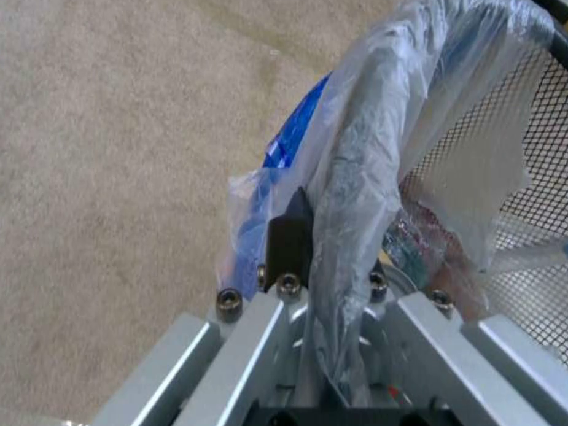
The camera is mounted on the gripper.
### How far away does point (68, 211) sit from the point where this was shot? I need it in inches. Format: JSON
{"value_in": 16.8}

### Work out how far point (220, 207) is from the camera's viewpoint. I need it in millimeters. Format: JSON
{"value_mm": 500}

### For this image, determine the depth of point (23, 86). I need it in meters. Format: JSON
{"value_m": 0.467}

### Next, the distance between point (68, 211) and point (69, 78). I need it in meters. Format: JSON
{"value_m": 0.184}

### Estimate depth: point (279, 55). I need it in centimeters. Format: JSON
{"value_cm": 66.1}

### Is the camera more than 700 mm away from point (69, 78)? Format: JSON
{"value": false}

